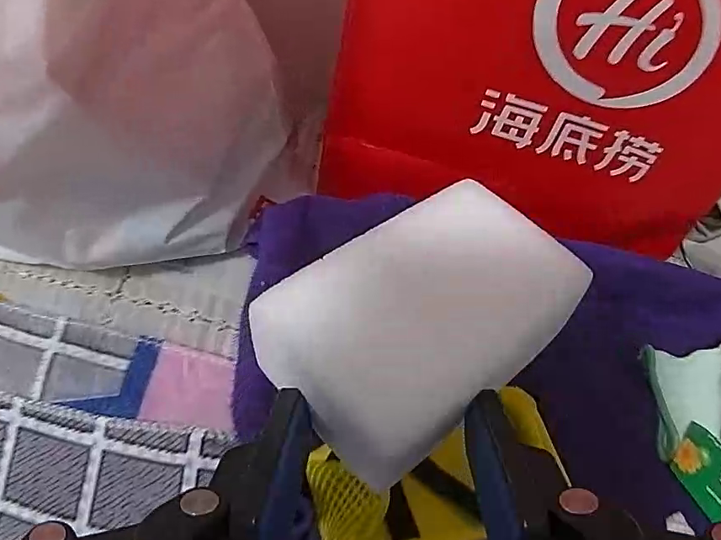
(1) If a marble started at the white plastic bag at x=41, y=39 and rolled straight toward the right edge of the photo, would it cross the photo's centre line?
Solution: yes
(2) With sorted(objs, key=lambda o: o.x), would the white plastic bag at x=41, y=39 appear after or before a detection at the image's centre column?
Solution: before
